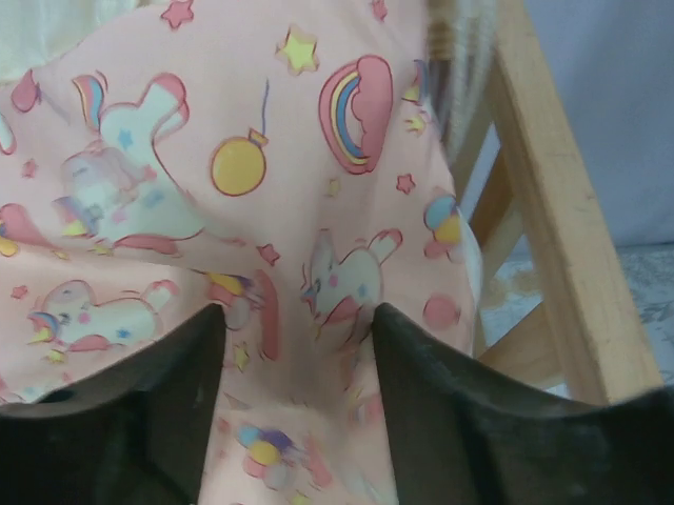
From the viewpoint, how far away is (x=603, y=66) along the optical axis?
257mm

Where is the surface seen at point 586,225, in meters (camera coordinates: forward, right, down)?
(0.152, 0.080, -0.009)

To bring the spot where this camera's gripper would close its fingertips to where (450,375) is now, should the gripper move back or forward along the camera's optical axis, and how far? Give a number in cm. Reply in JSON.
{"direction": "back", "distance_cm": 6.1}

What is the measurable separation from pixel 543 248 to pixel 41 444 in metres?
0.156

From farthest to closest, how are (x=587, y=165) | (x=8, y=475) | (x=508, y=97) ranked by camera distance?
(x=587, y=165) > (x=508, y=97) > (x=8, y=475)

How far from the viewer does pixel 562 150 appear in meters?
0.167

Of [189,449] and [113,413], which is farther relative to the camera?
[189,449]

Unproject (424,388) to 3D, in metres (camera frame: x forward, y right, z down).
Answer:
(0.089, 0.017, 0.026)

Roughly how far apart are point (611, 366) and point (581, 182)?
6.2cm

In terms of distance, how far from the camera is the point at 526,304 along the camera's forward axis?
1.474 ft

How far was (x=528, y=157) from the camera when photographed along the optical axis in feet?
0.555

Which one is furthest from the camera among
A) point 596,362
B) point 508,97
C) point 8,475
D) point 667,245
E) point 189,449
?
point 667,245

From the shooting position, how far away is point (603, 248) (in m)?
0.148

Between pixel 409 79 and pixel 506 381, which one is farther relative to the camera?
pixel 409 79

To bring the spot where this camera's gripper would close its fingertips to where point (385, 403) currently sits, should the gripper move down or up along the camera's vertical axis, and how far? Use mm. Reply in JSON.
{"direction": "down", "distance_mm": 23}

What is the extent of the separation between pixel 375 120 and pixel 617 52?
18.6 centimetres

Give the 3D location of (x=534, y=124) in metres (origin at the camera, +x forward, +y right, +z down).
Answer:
(0.173, 0.072, -0.047)

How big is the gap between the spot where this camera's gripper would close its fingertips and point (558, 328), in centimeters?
8.5

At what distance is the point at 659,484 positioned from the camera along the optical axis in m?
0.037

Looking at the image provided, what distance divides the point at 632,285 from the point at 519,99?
1.196 feet

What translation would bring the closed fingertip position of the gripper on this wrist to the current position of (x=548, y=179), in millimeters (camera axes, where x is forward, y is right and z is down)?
(13, 85, -45)

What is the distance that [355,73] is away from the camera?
138 mm

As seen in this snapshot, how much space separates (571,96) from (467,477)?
26.8 centimetres

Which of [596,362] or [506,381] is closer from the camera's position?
[506,381]

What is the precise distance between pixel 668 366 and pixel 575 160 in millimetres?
352

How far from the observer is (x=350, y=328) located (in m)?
0.141

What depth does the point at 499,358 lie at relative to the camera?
24.9 centimetres
